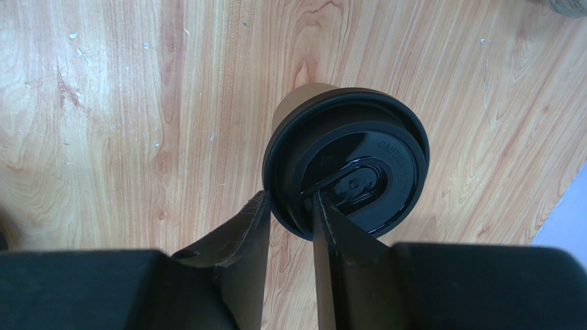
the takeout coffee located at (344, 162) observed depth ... 137 mm
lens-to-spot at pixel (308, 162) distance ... 132 mm
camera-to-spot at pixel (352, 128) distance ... 127 mm
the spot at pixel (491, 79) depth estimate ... 256 mm
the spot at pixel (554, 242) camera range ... 355 mm
